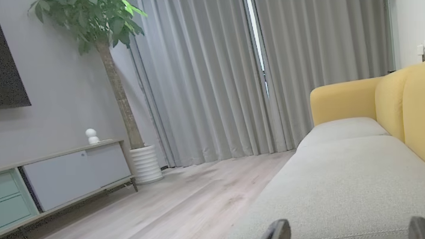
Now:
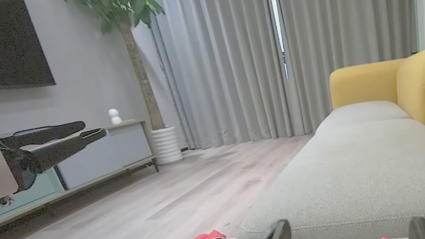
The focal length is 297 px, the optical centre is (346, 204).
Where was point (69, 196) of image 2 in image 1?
[44, 219]
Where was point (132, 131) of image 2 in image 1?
[110, 151]
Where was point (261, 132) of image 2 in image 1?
[242, 149]
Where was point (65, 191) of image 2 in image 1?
[40, 213]
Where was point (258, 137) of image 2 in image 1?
[240, 154]
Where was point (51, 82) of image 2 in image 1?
[26, 103]
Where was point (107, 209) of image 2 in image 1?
[84, 231]
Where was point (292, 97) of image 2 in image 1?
[273, 114]
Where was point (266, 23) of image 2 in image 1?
[246, 43]
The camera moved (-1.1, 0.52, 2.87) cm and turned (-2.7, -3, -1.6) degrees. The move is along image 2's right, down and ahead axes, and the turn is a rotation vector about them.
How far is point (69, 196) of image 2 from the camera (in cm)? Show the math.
Same point in image 1: (44, 219)
Lens distortion: too large to triangulate
Estimated depth ~ 240.1 cm
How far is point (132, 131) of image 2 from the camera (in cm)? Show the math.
Same point in image 1: (110, 151)
Lens distortion: too large to triangulate
Estimated depth ~ 250.0 cm
